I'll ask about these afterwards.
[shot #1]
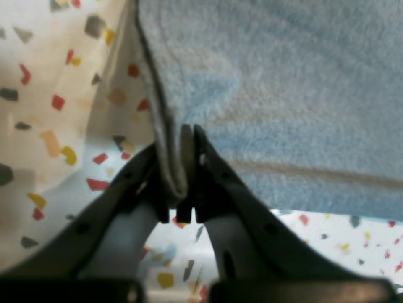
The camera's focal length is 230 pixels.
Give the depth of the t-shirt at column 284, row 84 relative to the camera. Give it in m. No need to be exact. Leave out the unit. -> 0.17
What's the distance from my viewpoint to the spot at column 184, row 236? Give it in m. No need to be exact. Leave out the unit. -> 0.18
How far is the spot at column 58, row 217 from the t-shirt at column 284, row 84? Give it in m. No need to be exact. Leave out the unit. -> 0.18
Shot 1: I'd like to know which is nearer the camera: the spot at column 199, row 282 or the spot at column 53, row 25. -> spot at column 53, row 25
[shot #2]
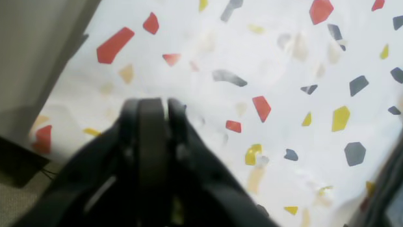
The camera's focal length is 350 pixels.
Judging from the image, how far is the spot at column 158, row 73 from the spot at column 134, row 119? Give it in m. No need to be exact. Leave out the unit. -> 0.08
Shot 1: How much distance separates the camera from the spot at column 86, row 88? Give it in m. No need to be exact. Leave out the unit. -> 0.14
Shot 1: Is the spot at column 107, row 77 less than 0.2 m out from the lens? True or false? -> true
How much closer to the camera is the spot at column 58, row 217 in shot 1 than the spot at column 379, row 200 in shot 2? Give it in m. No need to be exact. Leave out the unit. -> 0.08
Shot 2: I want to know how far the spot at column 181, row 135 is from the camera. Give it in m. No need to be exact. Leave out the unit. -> 0.10
